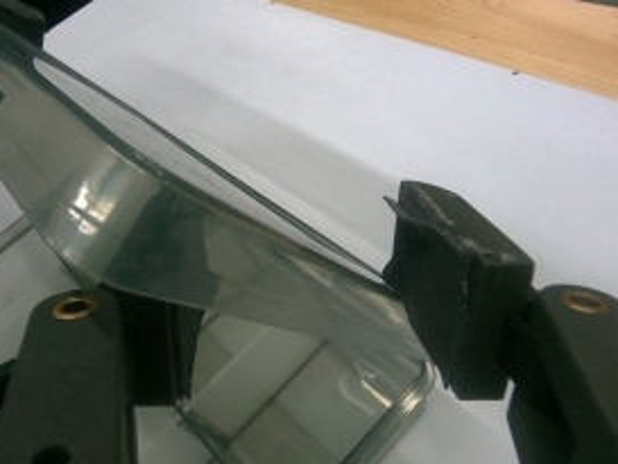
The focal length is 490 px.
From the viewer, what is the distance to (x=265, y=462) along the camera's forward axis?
7.16 inches

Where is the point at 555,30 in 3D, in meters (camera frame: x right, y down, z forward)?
(0.154, -0.127, 0.324)

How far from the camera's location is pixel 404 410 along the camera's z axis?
7.16 inches

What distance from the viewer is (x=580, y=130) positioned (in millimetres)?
244

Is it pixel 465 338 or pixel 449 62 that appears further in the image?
pixel 449 62

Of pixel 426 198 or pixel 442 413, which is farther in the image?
pixel 442 413

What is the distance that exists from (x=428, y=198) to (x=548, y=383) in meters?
0.041

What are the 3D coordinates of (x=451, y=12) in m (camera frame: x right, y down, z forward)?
(0.101, -0.156, 0.360)

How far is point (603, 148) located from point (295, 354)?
0.548ft

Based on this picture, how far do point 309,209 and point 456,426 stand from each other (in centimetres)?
11.9

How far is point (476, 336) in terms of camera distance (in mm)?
80

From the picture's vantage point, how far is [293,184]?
0.264m

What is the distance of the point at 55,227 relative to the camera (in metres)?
0.068

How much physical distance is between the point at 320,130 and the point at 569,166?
0.125 m

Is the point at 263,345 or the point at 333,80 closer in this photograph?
the point at 263,345

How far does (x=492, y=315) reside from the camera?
80 millimetres

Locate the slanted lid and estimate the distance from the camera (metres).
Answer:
(125,191), 0.066 metres

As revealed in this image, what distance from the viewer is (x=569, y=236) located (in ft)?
0.695
